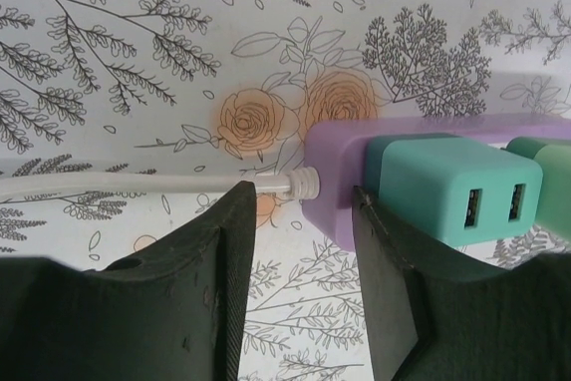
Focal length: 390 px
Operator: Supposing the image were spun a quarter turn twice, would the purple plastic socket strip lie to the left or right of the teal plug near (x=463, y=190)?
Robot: right
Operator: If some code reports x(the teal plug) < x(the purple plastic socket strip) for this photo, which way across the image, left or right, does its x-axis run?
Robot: left
